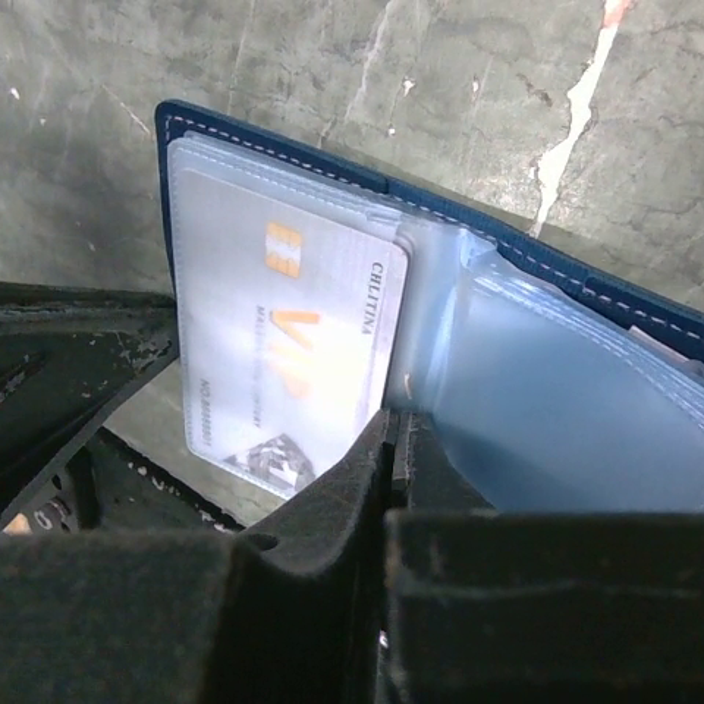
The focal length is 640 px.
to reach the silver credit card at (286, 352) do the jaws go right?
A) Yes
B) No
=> B
